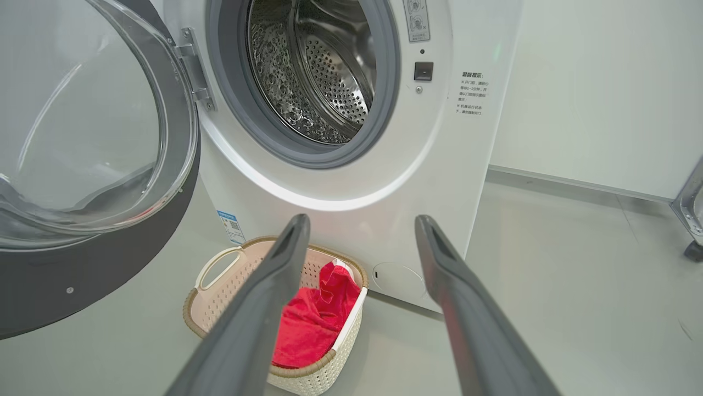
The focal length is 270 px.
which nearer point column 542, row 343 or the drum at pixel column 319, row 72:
Point column 542, row 343.
